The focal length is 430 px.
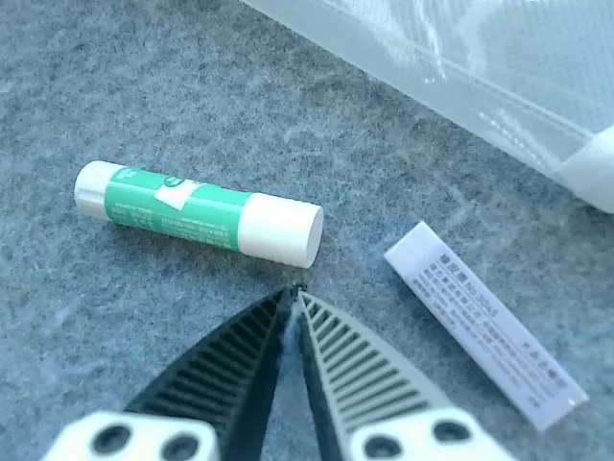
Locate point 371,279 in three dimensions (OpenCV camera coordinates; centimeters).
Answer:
(2.1, 1.6, 14.4)

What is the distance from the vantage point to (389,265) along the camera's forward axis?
0.143 meters

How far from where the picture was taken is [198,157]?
0.160m

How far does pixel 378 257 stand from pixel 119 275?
95 millimetres

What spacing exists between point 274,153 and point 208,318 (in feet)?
0.207

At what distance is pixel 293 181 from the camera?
152 millimetres

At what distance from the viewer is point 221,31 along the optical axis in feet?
0.534

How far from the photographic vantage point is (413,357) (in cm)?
14.0

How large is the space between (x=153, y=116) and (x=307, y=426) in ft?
0.408

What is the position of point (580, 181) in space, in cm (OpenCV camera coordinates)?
(8.4, -1.6, 13.4)

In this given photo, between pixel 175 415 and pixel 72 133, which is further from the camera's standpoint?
pixel 72 133

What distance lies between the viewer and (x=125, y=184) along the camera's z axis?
0.147m

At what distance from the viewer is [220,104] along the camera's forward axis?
0.160 meters

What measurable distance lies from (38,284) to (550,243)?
18.2 centimetres

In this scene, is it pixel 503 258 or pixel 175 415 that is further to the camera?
pixel 503 258

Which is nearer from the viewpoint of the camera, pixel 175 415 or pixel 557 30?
pixel 175 415

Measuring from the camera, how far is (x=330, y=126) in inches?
5.96

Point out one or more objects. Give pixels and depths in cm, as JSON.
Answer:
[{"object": "glue stick", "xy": [197, 212], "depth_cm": 14.2}, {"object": "eraser", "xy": [484, 322], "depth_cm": 12.5}]
